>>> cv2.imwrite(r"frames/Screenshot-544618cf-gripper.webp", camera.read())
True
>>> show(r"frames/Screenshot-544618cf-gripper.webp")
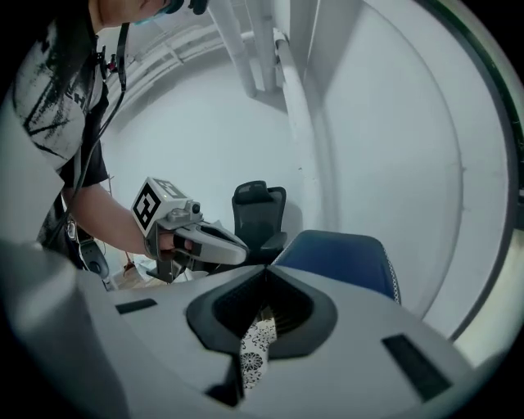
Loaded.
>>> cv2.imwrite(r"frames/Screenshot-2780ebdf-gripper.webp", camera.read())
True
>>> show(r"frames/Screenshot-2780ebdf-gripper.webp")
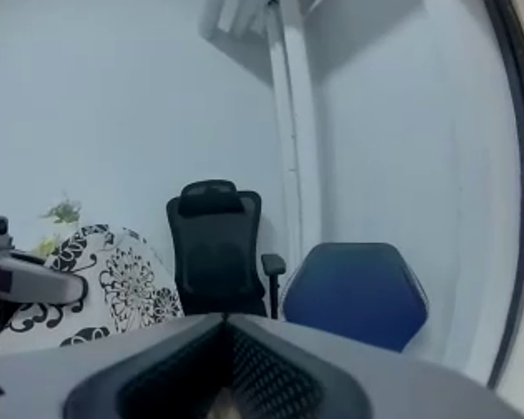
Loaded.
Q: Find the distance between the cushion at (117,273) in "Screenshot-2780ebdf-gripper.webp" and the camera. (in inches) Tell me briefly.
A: About 8.1 inches.
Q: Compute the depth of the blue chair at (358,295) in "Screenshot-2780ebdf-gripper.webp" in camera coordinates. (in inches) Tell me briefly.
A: Close to 31.4 inches.
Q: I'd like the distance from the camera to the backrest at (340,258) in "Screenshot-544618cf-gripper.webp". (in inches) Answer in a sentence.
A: It's roughly 12.7 inches from the lens.
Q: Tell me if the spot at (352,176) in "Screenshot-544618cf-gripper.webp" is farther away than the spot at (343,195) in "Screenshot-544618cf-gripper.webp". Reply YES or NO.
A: NO
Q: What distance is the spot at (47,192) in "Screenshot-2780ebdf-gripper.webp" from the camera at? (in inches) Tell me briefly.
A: Approximately 46.3 inches.
